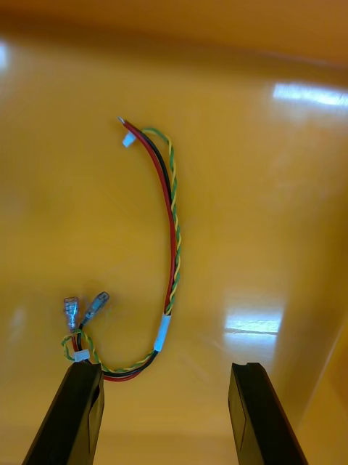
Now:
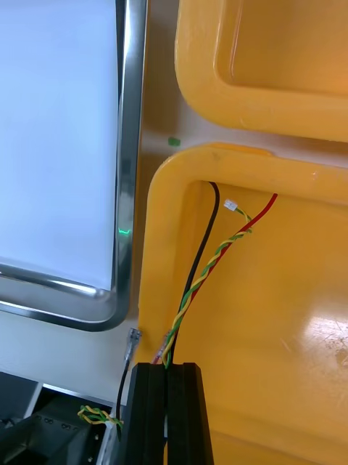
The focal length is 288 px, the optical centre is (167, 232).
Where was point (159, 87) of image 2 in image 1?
out of view
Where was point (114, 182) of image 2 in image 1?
out of view
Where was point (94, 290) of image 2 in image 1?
out of view
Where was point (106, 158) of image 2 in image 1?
out of view
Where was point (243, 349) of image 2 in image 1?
out of view
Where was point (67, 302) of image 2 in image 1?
out of view
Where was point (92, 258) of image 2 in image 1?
out of view
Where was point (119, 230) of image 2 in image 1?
out of view
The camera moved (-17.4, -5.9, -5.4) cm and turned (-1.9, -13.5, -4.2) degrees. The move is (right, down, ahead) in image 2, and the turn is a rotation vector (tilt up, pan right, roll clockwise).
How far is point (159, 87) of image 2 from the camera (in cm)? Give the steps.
Same point in image 1: out of view, so can't triangulate
Estimated depth ≈ 17.6 cm
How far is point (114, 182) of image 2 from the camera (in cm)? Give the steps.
Same point in image 1: out of view, so can't triangulate
Estimated depth ≈ 20.4 cm
